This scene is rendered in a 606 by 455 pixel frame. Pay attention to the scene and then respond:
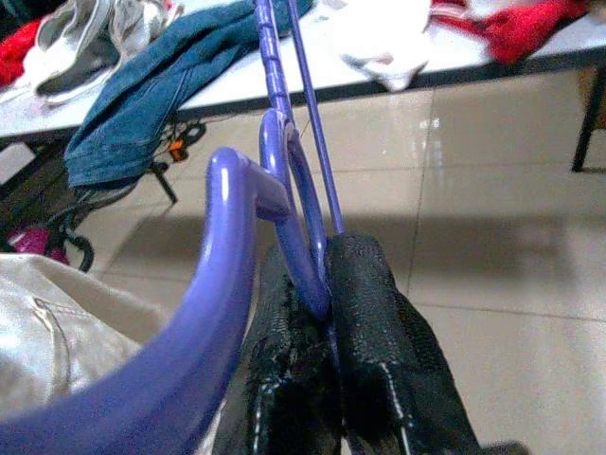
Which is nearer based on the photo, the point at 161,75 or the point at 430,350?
the point at 430,350

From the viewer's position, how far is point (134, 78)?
405mm

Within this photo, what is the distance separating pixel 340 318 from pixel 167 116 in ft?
1.285

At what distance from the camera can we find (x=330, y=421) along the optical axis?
0.201 feet

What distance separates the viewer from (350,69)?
0.340 metres

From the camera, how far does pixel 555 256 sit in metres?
0.907

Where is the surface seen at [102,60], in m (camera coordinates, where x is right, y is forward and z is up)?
(-0.308, 0.584, 0.248)

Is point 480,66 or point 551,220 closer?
point 480,66

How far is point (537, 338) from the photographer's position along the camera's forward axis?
2.598 feet

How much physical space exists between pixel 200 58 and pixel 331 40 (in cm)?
15.3

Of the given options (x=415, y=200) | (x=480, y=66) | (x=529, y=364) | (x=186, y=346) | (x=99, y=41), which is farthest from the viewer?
(x=415, y=200)

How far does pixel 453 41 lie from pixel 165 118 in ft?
0.940

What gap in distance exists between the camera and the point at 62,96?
54.8 centimetres

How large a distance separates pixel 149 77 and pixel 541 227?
3.165ft

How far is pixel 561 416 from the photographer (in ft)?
2.265

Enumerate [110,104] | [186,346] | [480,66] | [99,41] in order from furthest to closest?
1. [99,41]
2. [110,104]
3. [480,66]
4. [186,346]

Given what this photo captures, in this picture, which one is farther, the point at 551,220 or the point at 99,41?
the point at 551,220

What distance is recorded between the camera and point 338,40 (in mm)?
368

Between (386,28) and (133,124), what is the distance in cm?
25.9

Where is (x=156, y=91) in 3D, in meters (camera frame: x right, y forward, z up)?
(-0.152, 0.395, 0.136)

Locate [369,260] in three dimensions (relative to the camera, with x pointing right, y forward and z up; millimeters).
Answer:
(13, 75, -7)

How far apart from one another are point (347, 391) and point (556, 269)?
3.304 ft

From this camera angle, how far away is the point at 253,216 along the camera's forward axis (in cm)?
5.6
